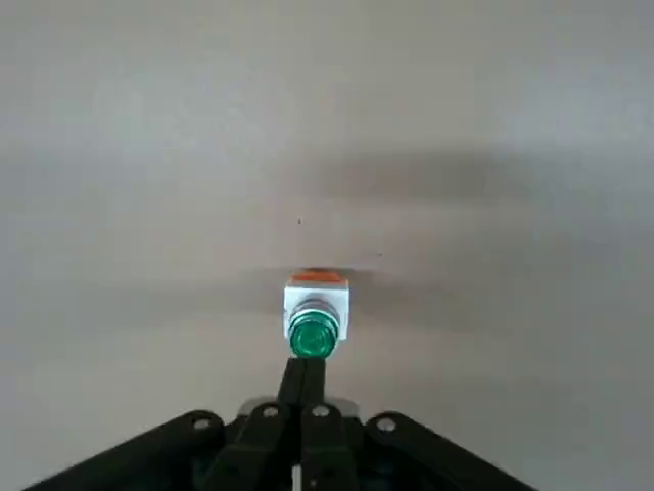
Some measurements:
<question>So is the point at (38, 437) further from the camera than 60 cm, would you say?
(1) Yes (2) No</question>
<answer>(2) No</answer>
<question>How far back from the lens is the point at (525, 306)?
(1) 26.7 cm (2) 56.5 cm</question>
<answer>(1) 26.7 cm</answer>
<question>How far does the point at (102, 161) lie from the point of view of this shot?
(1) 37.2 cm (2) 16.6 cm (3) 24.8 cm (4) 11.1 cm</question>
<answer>(3) 24.8 cm</answer>
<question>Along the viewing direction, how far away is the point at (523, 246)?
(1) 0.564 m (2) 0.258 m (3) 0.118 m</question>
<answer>(2) 0.258 m</answer>
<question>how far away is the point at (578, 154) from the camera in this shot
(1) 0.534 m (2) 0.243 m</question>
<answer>(2) 0.243 m</answer>
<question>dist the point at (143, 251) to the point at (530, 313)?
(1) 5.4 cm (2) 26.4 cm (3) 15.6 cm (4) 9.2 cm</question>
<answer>(2) 26.4 cm</answer>
